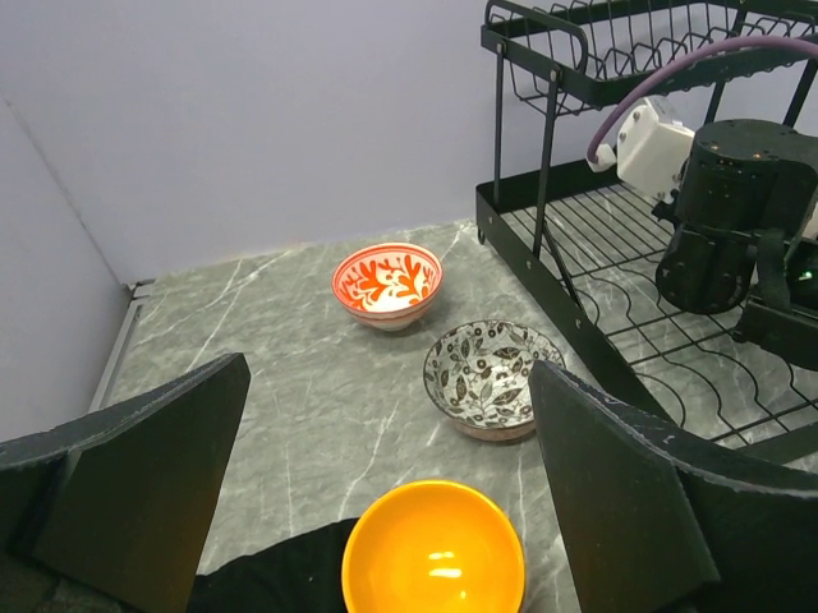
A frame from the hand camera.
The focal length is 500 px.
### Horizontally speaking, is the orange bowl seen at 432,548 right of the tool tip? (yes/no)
Yes.

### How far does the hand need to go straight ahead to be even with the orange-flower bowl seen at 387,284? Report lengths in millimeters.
300 millimeters.

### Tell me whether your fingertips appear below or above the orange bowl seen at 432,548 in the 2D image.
Above.

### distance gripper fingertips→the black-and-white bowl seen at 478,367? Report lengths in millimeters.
327 millimeters.

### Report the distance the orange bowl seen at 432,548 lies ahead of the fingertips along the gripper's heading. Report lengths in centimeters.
1.0 centimeters.

